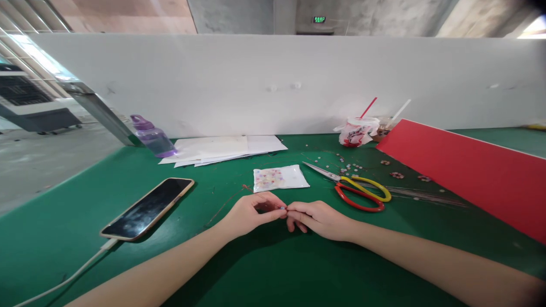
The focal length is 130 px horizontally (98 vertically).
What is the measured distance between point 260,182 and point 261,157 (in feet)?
0.439

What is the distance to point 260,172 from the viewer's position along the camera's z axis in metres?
0.396

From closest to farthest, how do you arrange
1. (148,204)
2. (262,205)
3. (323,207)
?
(323,207) → (262,205) → (148,204)

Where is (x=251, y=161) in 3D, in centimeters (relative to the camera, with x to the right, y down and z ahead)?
(-7.0, 3.4, 44.9)

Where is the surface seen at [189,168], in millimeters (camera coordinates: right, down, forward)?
(-256, 62, 424)

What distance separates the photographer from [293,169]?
0.402 meters

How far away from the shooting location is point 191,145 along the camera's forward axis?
53.9 cm

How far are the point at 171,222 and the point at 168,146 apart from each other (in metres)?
0.338

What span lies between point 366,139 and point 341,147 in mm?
108

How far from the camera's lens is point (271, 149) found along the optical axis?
1.651 feet

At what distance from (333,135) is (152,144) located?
0.703m

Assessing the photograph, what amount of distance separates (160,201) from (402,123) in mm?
741

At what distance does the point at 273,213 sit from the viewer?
228 millimetres

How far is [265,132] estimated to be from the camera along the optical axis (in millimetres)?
618

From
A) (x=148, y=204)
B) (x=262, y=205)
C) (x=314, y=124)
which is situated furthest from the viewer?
(x=314, y=124)

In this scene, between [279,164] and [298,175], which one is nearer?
[298,175]

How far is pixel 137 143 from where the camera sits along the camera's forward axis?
0.568 metres

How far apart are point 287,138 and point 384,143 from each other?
0.365 meters

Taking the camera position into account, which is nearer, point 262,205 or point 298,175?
point 262,205

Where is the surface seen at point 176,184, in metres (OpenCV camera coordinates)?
(-0.246, 0.105, 0.352)

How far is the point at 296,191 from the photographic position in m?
0.334

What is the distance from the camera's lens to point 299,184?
0.346 meters

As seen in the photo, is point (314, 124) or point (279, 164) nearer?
point (279, 164)
